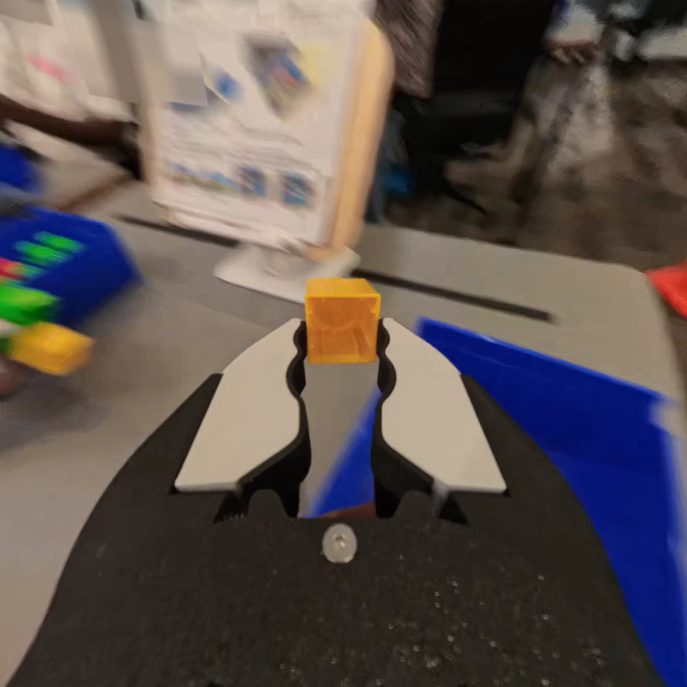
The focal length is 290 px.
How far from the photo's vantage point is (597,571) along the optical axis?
0.162 feet

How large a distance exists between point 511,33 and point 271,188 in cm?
152.8

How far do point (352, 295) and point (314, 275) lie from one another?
41.6 centimetres

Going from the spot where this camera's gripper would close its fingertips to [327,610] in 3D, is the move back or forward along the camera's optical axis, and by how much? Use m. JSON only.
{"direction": "back", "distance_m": 0.102}

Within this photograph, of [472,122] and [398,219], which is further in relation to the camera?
[398,219]

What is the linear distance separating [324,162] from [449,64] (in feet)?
4.780

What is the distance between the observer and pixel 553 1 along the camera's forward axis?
1077 mm

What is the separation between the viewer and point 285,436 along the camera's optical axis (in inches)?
2.85

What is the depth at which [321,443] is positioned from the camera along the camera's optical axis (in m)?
0.332

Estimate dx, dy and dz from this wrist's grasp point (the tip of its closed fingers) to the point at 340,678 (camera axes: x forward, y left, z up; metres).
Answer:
(-0.107, 0.000, -0.052)

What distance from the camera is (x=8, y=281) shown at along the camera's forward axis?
45.8 cm

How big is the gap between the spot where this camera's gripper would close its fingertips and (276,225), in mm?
280

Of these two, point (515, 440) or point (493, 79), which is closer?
point (515, 440)

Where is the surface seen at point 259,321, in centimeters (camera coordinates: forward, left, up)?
(45.9, 13.4, 3.4)

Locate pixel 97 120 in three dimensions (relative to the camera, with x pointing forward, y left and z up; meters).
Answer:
(0.994, 0.849, 0.769)

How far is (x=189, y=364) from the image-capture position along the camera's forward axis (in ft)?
1.353

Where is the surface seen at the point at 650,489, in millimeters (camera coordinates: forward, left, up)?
(211, -225, -107)

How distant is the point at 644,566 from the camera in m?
0.191

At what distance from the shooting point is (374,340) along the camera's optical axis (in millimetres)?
126

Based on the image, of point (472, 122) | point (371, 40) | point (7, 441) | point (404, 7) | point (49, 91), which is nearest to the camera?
point (371, 40)

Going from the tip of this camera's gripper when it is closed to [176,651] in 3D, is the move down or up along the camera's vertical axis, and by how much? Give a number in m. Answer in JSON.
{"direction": "down", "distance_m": 0.051}

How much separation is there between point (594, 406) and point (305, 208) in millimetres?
370

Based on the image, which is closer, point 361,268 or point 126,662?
point 126,662

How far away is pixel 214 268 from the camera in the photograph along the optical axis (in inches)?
21.90

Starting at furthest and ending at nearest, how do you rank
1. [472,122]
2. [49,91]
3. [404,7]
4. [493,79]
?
[472,122] → [493,79] → [49,91] → [404,7]

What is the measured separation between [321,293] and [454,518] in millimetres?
88

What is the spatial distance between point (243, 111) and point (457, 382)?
41.4cm
